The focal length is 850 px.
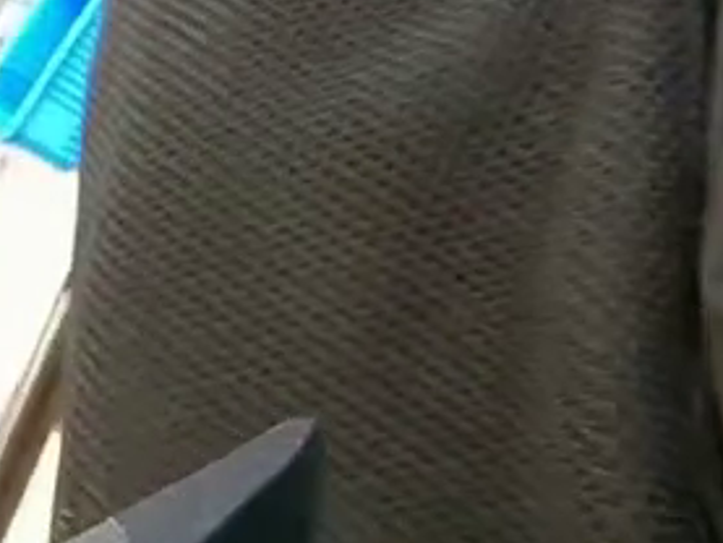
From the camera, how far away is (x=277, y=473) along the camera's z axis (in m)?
0.091

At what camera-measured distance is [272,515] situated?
8.9cm

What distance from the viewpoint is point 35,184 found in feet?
8.998

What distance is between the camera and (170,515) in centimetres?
7.9

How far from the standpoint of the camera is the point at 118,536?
0.075 meters

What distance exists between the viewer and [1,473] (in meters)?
0.450
